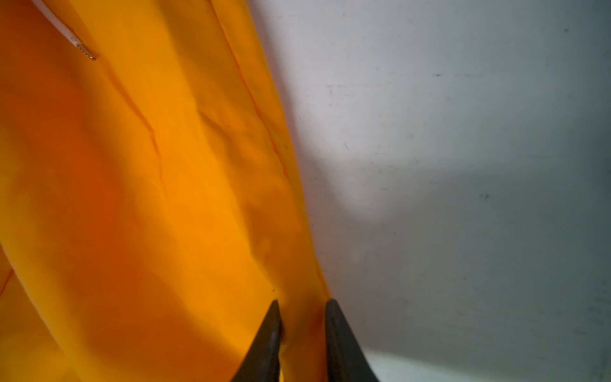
Q: If this photo were mirrored side-to-side, on which side of centre would the orange cloth at (155, 240) be: right or left?
A: Right.
Q: For a grab at the centre of this view, which way should the robot correct to get the orange cloth at (155, 240), left or right?
A: Left.
